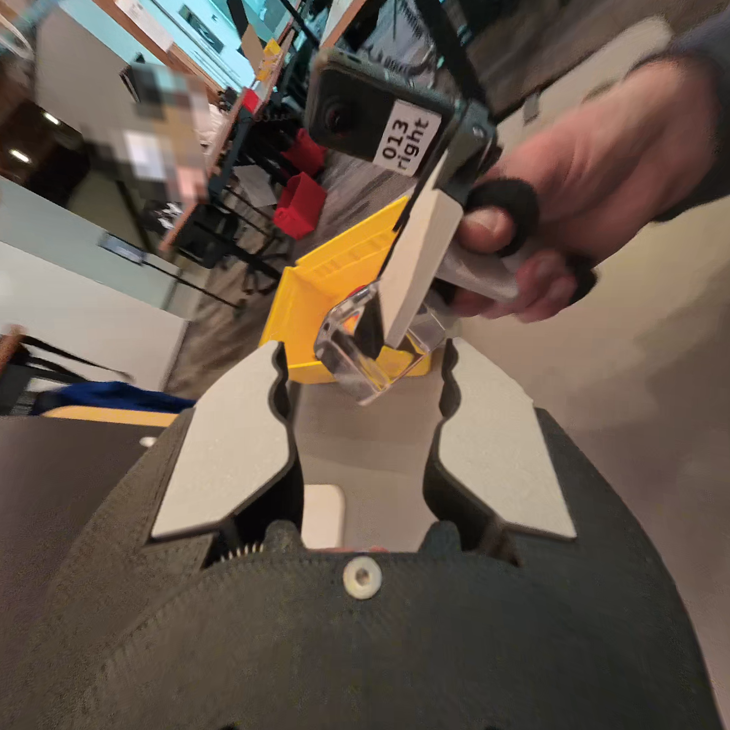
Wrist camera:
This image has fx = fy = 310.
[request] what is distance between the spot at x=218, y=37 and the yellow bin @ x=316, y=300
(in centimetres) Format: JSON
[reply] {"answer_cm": 720.2}
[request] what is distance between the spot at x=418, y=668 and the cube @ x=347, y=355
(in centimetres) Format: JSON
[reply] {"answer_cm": 9.2}
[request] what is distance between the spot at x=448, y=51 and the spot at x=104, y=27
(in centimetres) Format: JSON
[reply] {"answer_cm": 642.2}
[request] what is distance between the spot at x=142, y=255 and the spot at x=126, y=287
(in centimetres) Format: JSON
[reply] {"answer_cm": 280.1}
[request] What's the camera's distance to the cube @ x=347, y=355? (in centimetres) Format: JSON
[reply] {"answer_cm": 12.0}
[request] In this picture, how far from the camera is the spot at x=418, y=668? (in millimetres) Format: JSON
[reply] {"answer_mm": 40}
